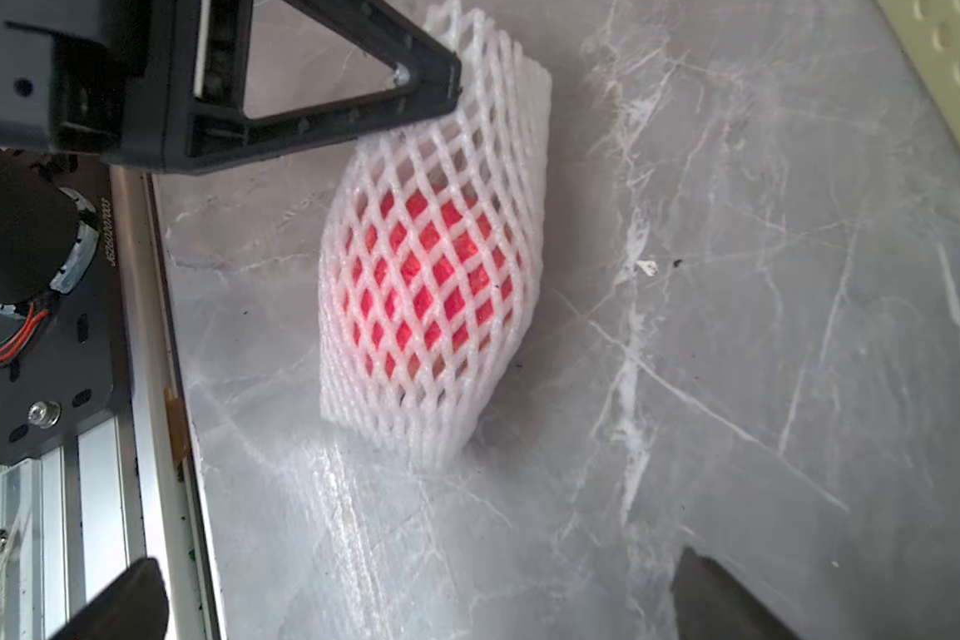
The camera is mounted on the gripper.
- hand lined up w/ the apple @ x=426, y=267 to within 1 inch? Answer yes or no.
- yes
- How far forward is the apple @ x=426, y=267, measured from the fingertips along where the gripper points?
- ~3 inches
